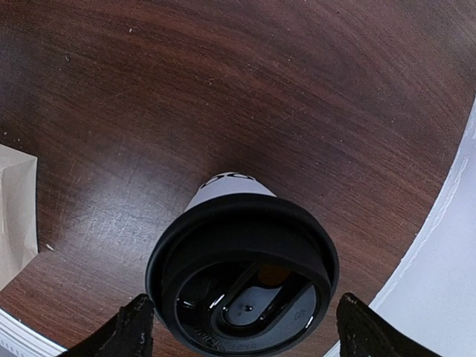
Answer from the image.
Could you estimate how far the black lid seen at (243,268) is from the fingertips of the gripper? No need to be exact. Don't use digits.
one inch
